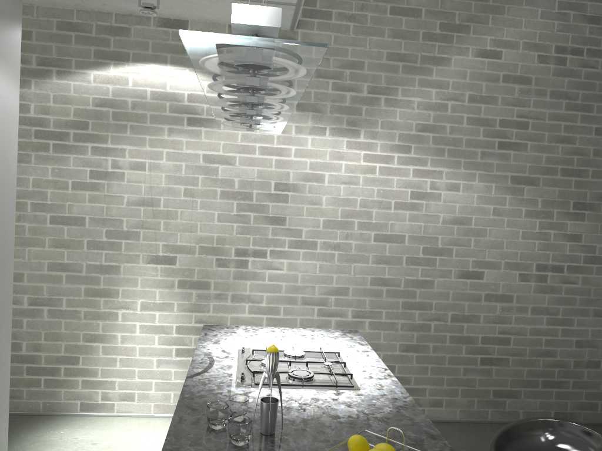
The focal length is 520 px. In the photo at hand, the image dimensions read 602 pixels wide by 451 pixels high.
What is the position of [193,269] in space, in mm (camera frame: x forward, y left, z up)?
(3954, 814, -332)

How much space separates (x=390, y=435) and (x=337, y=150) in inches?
103

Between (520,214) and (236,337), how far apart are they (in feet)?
8.68

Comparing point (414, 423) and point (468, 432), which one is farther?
point (468, 432)

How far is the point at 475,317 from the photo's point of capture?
4212 mm

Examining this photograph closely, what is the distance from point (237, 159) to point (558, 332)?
2.97 meters

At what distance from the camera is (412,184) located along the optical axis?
409 cm

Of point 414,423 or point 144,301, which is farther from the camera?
point 144,301

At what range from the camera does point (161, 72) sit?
3845mm

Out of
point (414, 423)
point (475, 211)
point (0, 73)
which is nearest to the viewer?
point (414, 423)

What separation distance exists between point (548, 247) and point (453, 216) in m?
0.85

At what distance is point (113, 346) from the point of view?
3927 millimetres

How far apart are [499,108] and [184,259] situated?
273 centimetres

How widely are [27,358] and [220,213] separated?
5.86 feet

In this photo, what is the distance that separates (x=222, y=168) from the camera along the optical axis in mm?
3931

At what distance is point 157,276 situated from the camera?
3929 mm

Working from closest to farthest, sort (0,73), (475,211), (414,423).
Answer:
(414,423) → (0,73) → (475,211)

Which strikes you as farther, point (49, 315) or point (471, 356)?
point (471, 356)

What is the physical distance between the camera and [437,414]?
13.9 ft

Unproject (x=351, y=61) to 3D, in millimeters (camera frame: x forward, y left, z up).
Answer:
(3984, -384, 1256)

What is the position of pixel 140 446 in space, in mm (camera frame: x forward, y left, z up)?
(3512, 1079, -1491)

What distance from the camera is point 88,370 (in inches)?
154

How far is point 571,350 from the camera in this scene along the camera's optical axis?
170 inches
